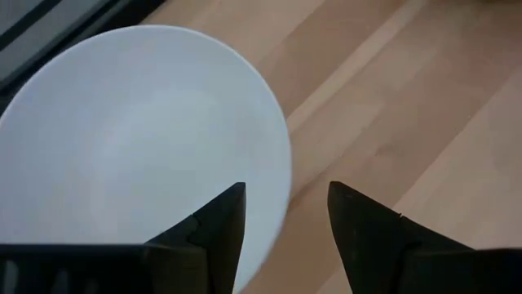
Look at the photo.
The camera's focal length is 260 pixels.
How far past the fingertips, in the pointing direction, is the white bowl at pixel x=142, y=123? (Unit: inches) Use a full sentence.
The remaining forward travel before the fingers are even with the white bowl at pixel x=142, y=123 is 3.6 in.

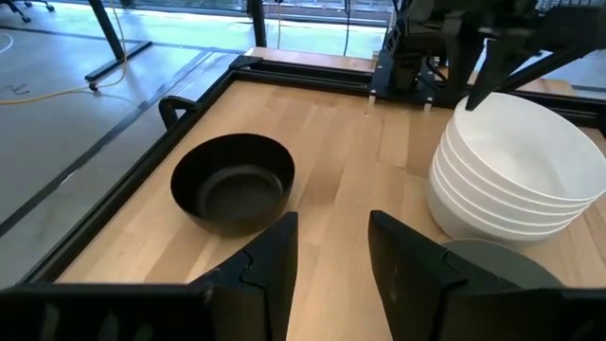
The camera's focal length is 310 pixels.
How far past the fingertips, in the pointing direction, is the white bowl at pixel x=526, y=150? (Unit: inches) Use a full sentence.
The remaining forward travel before the fingers are even with the white bowl at pixel x=526, y=150 is 9.8 in.

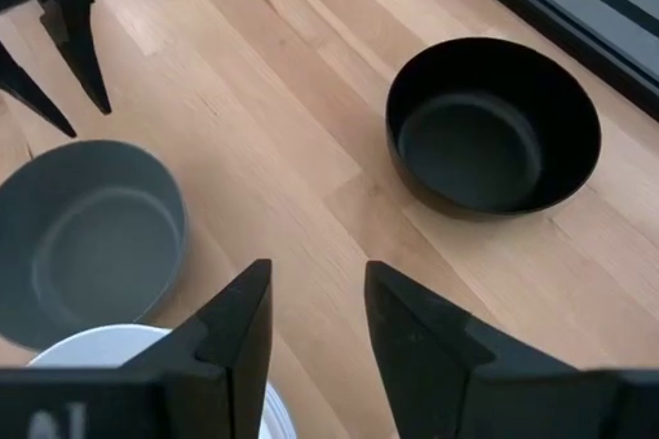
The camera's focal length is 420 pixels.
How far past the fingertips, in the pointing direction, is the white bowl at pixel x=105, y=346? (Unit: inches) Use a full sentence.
The remaining forward travel before the fingers are even with the white bowl at pixel x=105, y=346 is 3.1 in.

